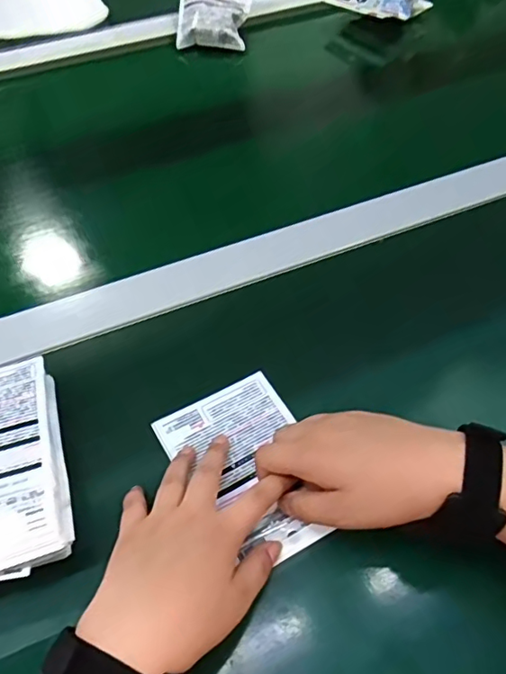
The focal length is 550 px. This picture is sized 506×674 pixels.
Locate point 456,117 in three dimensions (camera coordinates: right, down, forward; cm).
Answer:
(40.7, -43.7, 114.7)

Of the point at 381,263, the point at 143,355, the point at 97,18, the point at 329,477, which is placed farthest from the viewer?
the point at 97,18

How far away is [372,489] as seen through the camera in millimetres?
325

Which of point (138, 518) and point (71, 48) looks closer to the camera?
point (138, 518)

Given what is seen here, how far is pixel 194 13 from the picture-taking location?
77.3cm

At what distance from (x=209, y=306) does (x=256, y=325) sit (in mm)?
64

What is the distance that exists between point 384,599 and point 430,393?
11.11 inches

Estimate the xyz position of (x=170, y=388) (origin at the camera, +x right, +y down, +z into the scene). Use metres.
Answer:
(-0.105, 0.066, 0.701)

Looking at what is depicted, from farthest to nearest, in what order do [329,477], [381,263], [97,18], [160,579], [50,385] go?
[97,18] > [381,263] > [50,385] > [329,477] > [160,579]

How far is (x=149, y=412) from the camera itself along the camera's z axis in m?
0.699

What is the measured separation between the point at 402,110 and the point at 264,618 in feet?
3.629

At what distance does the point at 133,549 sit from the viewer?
31.1cm

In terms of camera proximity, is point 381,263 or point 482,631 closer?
point 482,631

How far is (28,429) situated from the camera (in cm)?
37.3

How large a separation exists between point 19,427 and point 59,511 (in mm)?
73

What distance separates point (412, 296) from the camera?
1.936 feet

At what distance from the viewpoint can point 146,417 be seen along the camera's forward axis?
698 millimetres

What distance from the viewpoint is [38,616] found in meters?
0.361

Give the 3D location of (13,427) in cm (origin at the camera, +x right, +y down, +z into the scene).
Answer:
(-16.3, 6.3, 37.5)

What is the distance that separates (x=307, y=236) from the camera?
910mm

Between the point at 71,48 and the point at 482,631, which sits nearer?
the point at 482,631

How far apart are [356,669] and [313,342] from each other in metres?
0.393

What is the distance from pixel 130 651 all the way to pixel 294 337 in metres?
0.459
